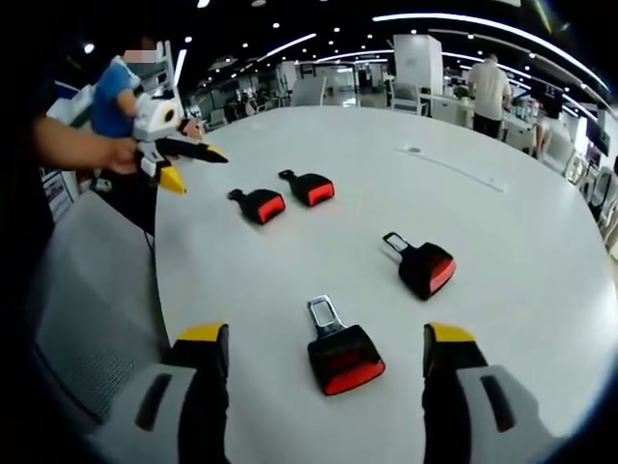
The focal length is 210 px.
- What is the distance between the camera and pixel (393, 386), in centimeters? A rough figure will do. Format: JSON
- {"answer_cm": 12}
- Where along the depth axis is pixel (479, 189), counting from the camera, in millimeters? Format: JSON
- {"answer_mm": 300}
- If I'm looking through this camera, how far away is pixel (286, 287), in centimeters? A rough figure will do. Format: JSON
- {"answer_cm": 21}
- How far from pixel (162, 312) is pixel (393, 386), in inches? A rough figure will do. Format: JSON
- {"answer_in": 11}
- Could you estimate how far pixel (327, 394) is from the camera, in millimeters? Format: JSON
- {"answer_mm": 116}
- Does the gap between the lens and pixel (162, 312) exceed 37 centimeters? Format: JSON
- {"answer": false}
